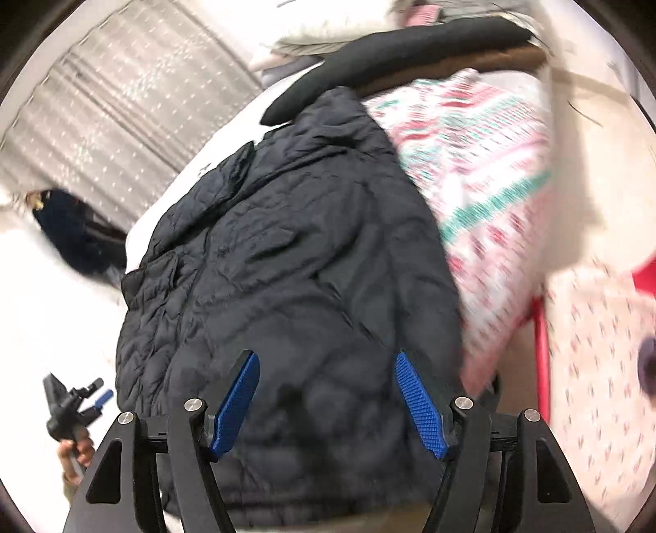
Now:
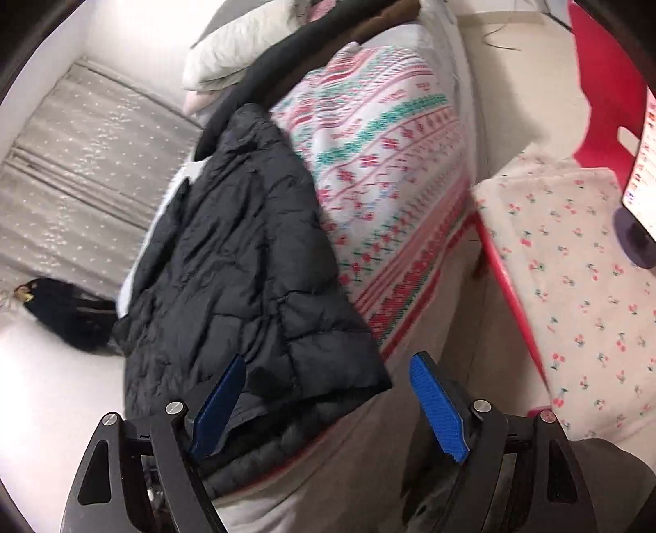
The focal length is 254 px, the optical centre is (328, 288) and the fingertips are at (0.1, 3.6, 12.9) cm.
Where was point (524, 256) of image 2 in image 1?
[568, 358]
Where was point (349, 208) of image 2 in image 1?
[477, 290]
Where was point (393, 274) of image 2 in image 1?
[483, 362]
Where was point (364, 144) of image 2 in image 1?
[496, 214]
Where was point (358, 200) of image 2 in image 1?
[484, 282]
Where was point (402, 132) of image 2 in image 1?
[526, 212]
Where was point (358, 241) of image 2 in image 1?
[476, 328]
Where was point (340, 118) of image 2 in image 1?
[466, 162]
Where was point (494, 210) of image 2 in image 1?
[559, 308]
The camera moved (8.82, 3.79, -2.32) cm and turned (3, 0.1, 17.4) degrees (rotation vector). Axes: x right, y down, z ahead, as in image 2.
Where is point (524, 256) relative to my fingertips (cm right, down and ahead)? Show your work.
In image 1: (568, 358)
Lens distortion: too large to triangulate
Depth ≈ 20.5 cm
Right of the camera ≈ 20.5 cm
Down from the camera ≈ -3.3 cm
From the fingertips = (right, down, depth) − fingertips = (20.5, -3.3, 20.5) − (0.1, 3.6, 12.9) = (20.4, -6.9, 7.6) cm
Between the fingers? no
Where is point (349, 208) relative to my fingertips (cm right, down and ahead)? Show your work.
In image 1: (477, 290)
Lens distortion: too large to triangulate
Depth ≈ 18.9 cm
Right of the camera ≈ 1.6 cm
Down from the camera ≈ -6.2 cm
From the fingertips = (right, down, depth) − fingertips = (1.6, -6.2, 18.9) − (0.1, 3.6, 12.9) = (1.5, -9.8, 6.0) cm
Between the fingers? no
